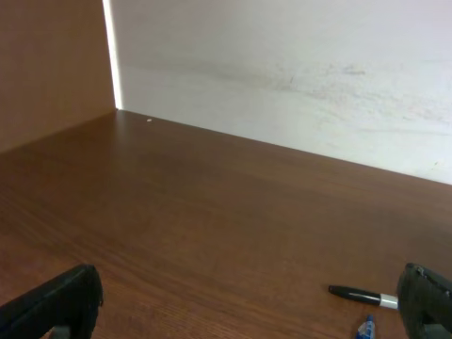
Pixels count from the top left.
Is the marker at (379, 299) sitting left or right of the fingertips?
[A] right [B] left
A
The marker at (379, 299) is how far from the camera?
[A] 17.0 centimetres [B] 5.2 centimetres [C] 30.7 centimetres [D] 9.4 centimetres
C
